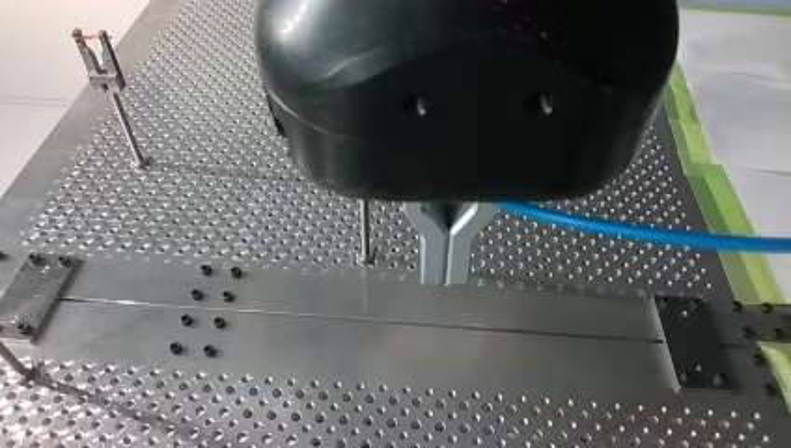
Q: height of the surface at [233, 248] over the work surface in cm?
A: roughly 0.0 cm
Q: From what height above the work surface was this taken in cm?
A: roughly 45.4 cm
